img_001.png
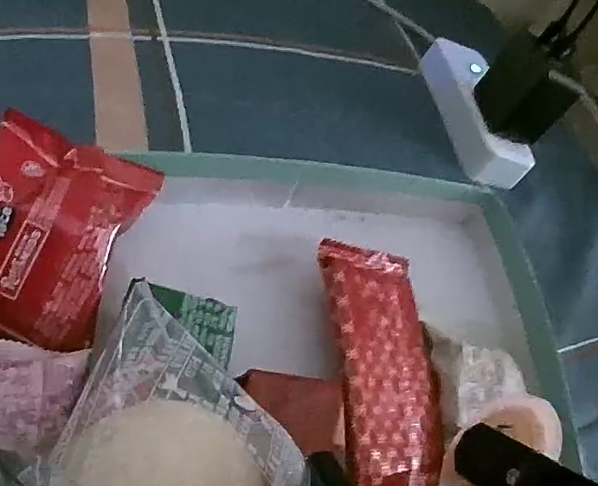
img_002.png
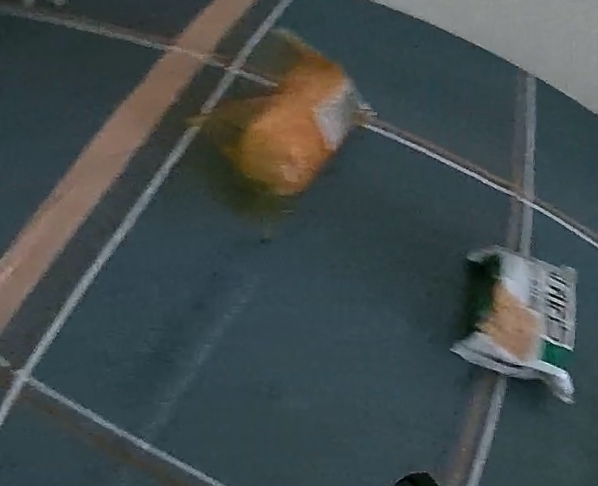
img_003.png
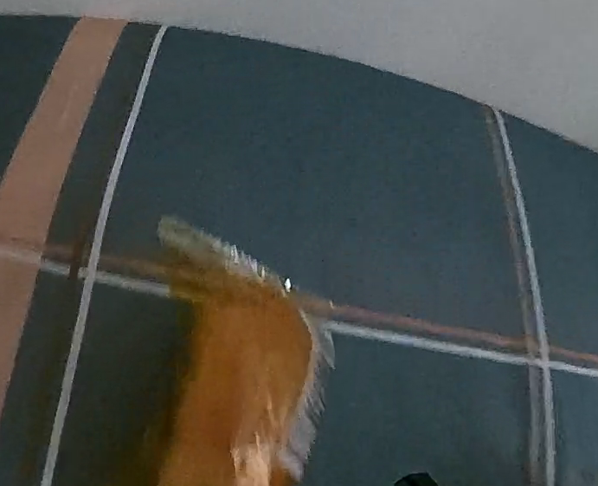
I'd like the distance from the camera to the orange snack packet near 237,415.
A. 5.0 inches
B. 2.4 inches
A
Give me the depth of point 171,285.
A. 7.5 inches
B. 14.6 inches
A
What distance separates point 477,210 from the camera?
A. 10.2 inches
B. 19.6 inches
A
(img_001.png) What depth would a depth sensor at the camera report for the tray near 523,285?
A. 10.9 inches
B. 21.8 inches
A
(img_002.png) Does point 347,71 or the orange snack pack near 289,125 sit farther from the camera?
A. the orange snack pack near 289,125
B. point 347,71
B
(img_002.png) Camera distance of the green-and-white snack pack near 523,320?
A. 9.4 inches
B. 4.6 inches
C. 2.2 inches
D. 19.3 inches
A
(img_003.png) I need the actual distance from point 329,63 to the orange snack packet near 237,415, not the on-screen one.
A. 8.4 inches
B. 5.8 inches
A
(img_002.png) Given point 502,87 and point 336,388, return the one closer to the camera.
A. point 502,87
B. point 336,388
B
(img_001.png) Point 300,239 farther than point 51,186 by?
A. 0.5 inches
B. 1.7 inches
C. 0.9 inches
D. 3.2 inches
D
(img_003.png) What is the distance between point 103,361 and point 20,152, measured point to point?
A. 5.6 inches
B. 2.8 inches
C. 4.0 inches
C
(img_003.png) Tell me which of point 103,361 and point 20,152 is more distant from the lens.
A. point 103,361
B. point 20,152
B
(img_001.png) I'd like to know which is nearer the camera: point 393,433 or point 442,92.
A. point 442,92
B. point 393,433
B
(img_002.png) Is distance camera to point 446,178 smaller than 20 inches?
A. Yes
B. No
A
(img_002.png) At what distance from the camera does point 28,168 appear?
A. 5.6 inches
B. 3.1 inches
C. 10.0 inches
C
